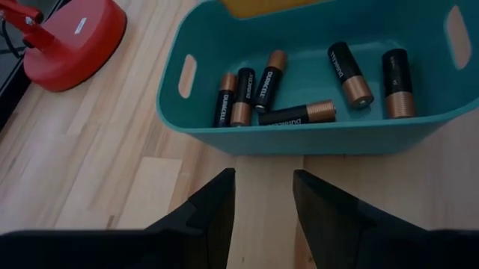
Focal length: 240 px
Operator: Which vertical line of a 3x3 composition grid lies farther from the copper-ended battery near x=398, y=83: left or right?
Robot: left
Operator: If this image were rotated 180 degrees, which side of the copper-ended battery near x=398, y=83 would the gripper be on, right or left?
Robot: right
